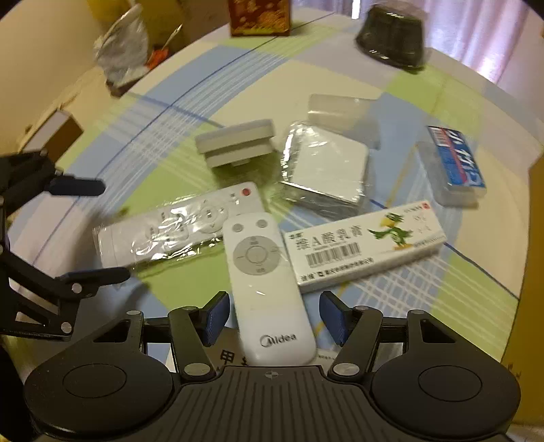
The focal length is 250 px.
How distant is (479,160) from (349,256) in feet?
0.767

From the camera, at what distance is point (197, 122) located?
0.871 feet

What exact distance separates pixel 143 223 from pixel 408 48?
1.406 feet

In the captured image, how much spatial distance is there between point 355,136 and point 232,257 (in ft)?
0.585

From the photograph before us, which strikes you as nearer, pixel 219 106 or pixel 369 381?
pixel 369 381

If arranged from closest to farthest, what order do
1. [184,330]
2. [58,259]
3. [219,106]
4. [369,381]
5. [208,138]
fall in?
[369,381] → [184,330] → [208,138] → [58,259] → [219,106]

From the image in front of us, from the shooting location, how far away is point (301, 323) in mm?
140

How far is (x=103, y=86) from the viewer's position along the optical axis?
2.787ft

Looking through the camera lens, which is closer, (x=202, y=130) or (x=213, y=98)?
(x=202, y=130)

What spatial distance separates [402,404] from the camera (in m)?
0.041

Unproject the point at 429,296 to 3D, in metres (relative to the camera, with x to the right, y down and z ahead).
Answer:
(0.127, 0.049, 0.172)

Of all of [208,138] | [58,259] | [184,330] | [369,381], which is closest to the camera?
[369,381]

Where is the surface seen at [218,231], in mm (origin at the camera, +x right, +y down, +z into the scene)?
(-41, -3, 195)

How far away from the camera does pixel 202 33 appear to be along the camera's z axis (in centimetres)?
84.4

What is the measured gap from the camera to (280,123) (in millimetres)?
255

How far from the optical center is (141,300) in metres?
0.185

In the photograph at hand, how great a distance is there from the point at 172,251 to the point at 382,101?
290 mm

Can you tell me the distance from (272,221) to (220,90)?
8.59 inches

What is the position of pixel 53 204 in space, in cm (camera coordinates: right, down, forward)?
(-28.0, -3.9, 23.6)

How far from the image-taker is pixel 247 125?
18.0 cm

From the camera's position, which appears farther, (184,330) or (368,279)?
(368,279)

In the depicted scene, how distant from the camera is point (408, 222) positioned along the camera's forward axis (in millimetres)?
172

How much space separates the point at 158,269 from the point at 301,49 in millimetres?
374
